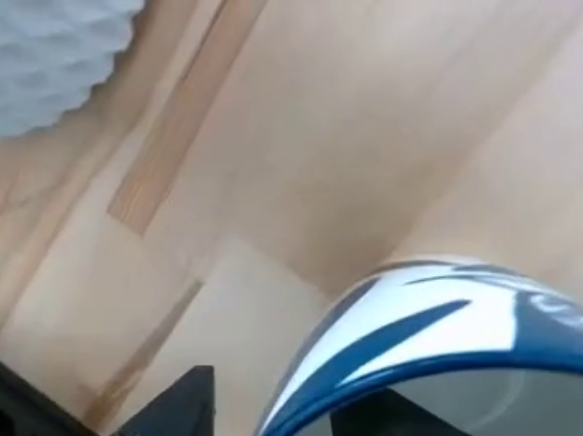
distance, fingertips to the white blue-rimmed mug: 4.1cm.
